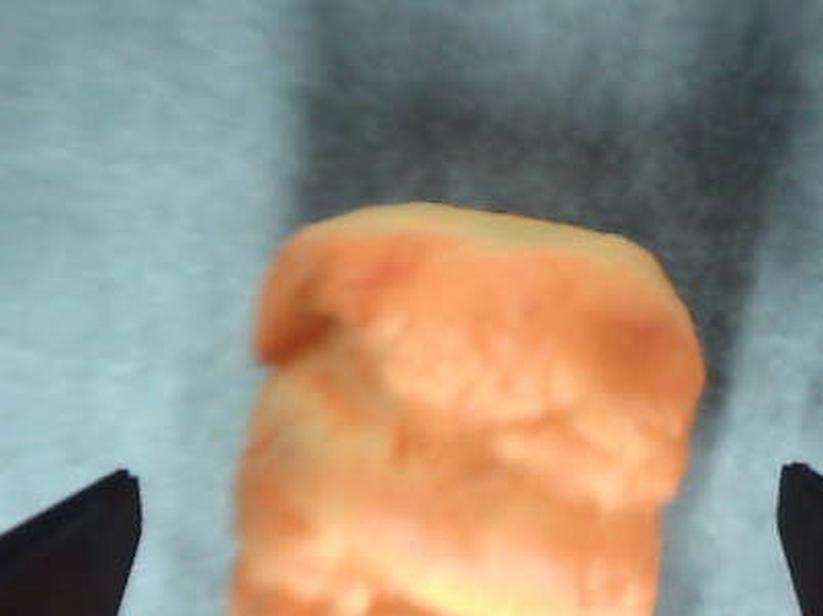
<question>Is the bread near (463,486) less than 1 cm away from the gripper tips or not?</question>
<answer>no</answer>
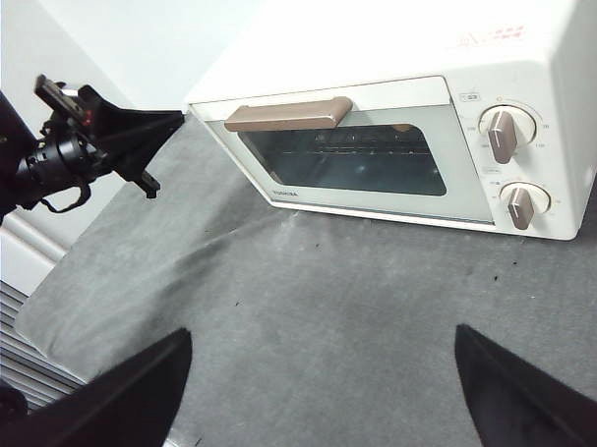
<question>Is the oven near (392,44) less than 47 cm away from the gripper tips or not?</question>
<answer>yes</answer>
